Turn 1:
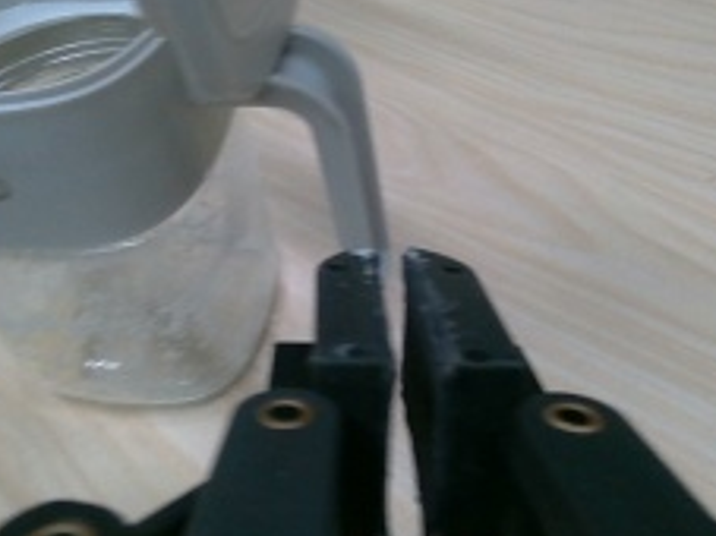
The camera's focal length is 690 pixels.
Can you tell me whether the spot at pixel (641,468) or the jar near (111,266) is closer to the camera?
The spot at pixel (641,468) is in front.
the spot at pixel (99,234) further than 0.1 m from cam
yes
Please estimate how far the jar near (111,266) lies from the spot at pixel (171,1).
About 0.071 m.
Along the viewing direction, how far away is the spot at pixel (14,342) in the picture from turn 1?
I'd say 0.173 m.
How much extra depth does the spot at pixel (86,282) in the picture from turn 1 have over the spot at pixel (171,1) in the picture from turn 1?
About 0.056 m.
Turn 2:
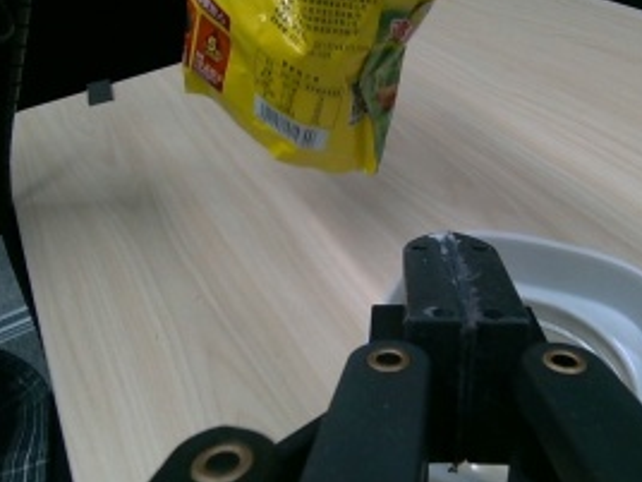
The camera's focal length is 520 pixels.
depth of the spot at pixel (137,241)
I'd say 0.341 m.
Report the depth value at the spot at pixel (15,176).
Maybe 0.423 m.
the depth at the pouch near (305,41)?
Roughly 0.220 m from the viewpoint.
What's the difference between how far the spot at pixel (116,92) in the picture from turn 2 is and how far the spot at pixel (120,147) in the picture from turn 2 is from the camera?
0.078 m behind.
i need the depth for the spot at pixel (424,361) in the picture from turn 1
I'd say 0.083 m.
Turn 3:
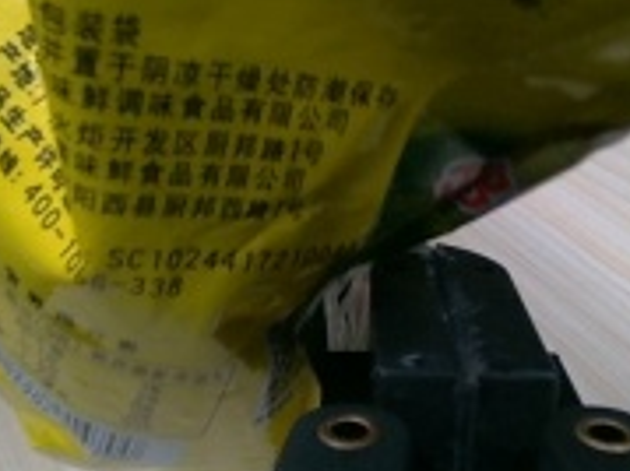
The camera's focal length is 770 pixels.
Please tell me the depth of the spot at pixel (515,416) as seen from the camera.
It's roughly 0.074 m from the lens.
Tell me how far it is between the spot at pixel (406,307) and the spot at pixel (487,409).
Approximately 0.018 m.
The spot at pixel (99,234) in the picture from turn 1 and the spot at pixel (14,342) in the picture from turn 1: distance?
Around 0.058 m.
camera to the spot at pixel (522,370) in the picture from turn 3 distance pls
Close to 0.074 m.
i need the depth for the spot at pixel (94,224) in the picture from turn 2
About 0.361 m from the camera.
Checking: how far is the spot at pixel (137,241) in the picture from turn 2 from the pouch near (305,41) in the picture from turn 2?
About 0.181 m apart.
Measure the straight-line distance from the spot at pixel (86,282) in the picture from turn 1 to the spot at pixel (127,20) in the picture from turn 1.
About 0.070 m apart.
